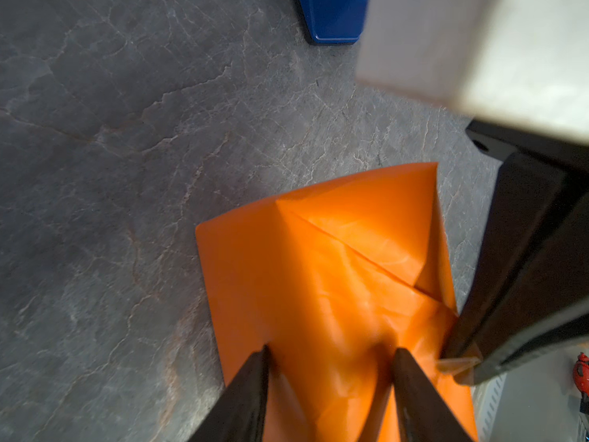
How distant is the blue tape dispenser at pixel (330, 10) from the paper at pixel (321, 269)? 22.5 cm
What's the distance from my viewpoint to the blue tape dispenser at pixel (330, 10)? 21.6 cm
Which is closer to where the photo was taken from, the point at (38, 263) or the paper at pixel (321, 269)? The paper at pixel (321, 269)
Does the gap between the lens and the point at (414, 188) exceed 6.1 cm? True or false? True
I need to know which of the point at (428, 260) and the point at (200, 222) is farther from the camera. The point at (200, 222)
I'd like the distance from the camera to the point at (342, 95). 25.9 cm
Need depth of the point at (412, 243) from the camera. 9.4 cm
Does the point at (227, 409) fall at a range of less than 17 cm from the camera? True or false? True
